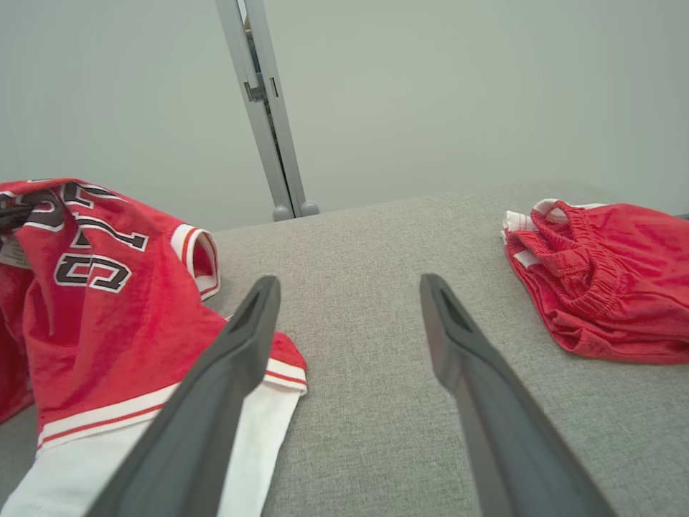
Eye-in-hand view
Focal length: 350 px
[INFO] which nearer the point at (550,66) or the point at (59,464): point at (59,464)
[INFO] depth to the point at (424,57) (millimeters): 658
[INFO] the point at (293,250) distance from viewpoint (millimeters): 384
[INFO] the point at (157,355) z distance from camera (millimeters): 233
